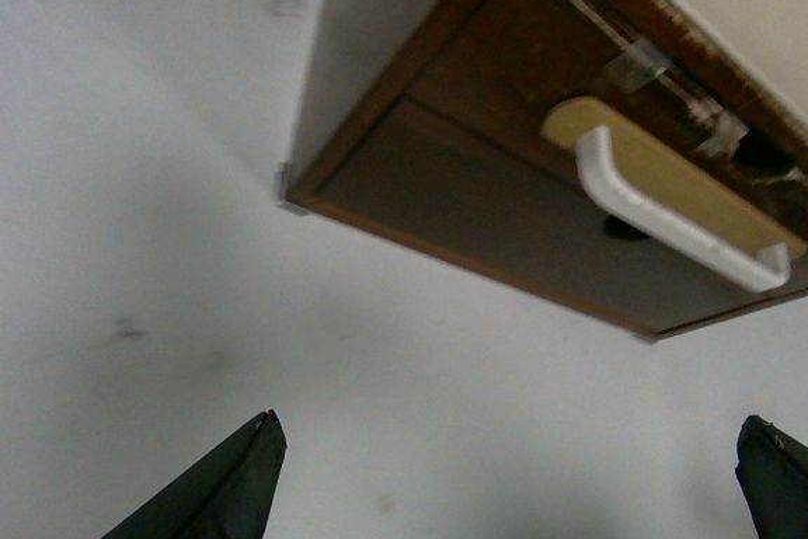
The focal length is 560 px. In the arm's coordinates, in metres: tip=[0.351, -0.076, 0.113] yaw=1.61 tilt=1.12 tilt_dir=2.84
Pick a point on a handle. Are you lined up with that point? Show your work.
Handle: pixel (762, 273)
Going straight down, the gripper lands at: (194, 522)
Gap right in the picture ≈ 0.231 m
Gap up in the picture ≈ 0.133 m
Picture right, in the arm's axes = (cos(yaw), sin(yaw)) = (cos(1.61), sin(1.61)) = (-0.039, 0.999)
Picture up, in the arm's axes = (-sin(yaw), cos(yaw)) = (-0.999, -0.039)
Move = gap right × picture right + gap up × picture up = 0.231 × (-0.039, 0.999) + 0.133 × (-0.999, -0.039) = (-0.142, 0.226) m
Target = tip + move = (0.351, -0.076) + (-0.142, 0.226) = (0.209, 0.150) m
Length of the move = √((-0.142)² + 0.226²) = 0.267 m
Lined up (within 0.02 m)? 0.267 ≥ 0.02, so no
